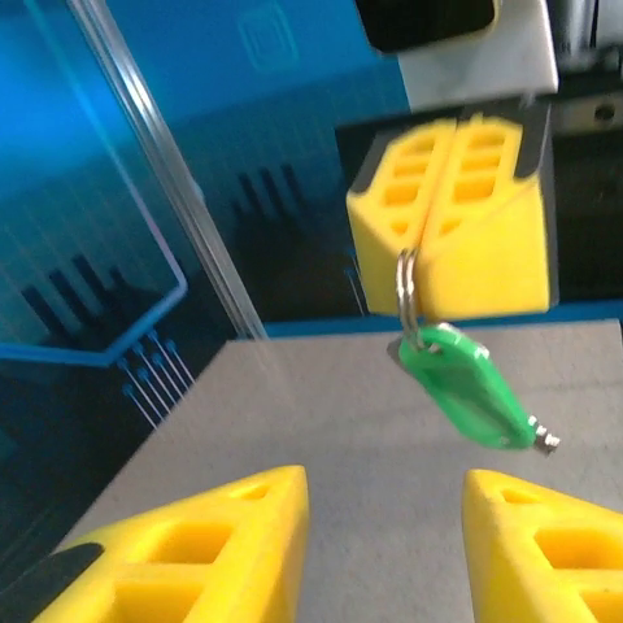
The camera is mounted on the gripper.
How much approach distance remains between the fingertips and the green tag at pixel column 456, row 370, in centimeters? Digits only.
4.1
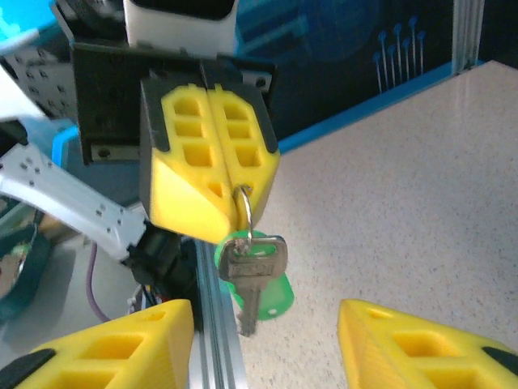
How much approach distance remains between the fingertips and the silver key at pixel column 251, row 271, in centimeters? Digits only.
2.0
